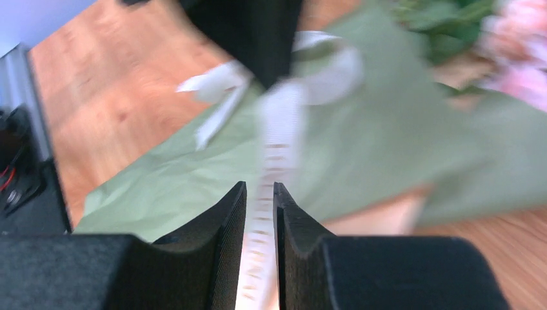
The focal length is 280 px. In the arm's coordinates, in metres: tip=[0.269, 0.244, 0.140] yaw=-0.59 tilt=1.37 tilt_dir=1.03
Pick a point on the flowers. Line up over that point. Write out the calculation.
Flowers: at (519, 74)
Going straight down, the gripper lands at: (297, 237)
Offset right in the picture: about 0.179 m
Offset up in the picture: about 0.092 m
Picture right, in the arm's axes = (cos(yaw), sin(yaw)) = (cos(-0.59), sin(-0.59)) = (0.831, -0.556)
Picture up, in the arm's axes = (-sin(yaw), cos(yaw)) = (0.556, 0.831)
Move = offset right * picture right + offset up * picture up = 0.179 * (0.831, -0.556) + 0.092 * (0.556, 0.831) = (0.200, -0.023) m
Goal = tip + move = (0.269, 0.244) + (0.200, -0.023) = (0.469, 0.221) m
Distance to move = sqrt(0.200^2 + (-0.023)^2) = 0.201 m
Already lined up (within 0.02 m)? 0.201 >= 0.02, so no
